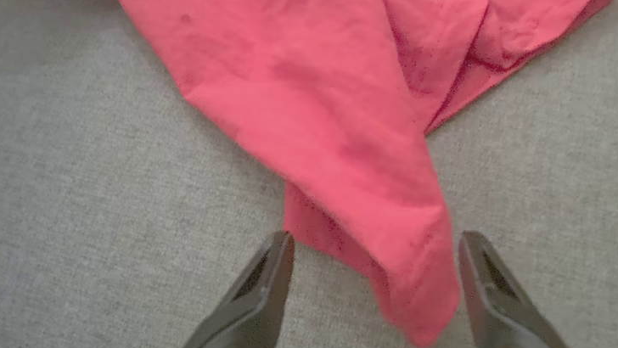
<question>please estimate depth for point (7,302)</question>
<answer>Around 0.169 m</answer>
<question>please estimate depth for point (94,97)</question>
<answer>Around 0.203 m</answer>
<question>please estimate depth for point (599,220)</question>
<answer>Around 0.128 m</answer>
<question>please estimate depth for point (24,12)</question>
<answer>Around 0.248 m</answer>
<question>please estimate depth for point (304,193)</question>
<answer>Around 0.146 m</answer>
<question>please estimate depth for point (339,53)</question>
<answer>Around 0.150 m</answer>
